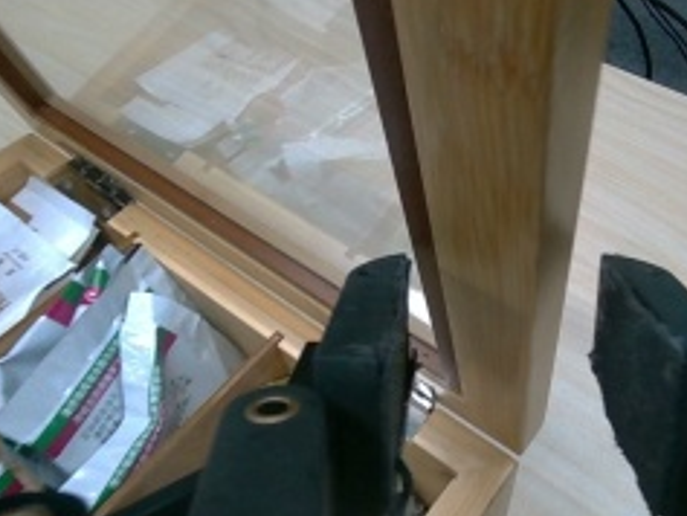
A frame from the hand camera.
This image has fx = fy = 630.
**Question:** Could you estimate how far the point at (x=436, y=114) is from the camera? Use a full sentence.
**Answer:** The distance between the camera and the point at (x=436, y=114) comes out to 7.6 centimetres.

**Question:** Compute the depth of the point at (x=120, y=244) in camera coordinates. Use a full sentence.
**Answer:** The camera sees the point at (x=120, y=244) at a depth of 23.6 centimetres.

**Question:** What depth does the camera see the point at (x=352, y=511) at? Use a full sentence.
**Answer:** The point at (x=352, y=511) has a depth from the camera of 7.5 centimetres.

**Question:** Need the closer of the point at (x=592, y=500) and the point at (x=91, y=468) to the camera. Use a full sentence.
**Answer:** Checking the point at (x=592, y=500) against the point at (x=91, y=468), the one with less depth is the point at (x=91, y=468).

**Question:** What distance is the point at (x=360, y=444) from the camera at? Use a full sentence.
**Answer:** Looking through the camera, the point at (x=360, y=444) is about 7.3 centimetres away.

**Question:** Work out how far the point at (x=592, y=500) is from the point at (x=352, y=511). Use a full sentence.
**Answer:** The distance of the point at (x=592, y=500) from the point at (x=352, y=511) is about 18.1 centimetres.

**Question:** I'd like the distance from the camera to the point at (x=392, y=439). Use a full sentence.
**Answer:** Measured from the camera, the point at (x=392, y=439) is 7.6 centimetres away.

